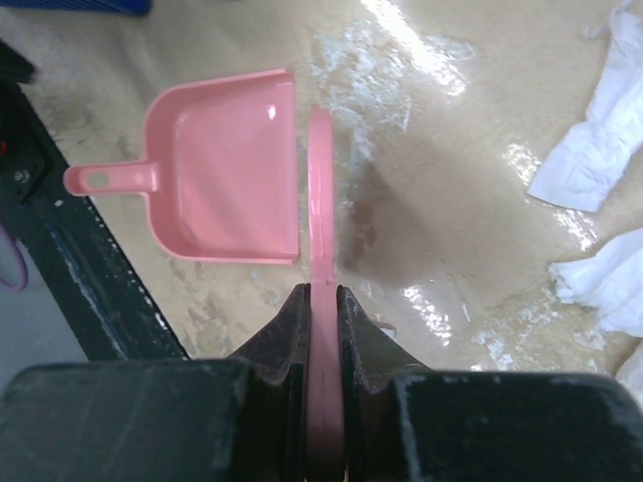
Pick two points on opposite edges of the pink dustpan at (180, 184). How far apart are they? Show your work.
Real size ≈ 14.1 cm
Edge pixels: (179, 85), (182, 257)
Apparent size = sqrt((182 - 179)^2 + (257 - 85)^2) = 172 px
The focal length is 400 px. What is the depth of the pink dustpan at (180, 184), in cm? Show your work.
Distance = focal length * real size / apparent size = 400 * 14.1 / 172 = 32.8 cm
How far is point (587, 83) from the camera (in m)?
0.224
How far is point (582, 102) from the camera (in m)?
0.226
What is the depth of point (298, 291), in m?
0.136
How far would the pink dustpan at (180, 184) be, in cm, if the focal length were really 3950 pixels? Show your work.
Distance = focal length * real size / apparent size = 3950 * 14.1 / 172 = 323.8 cm
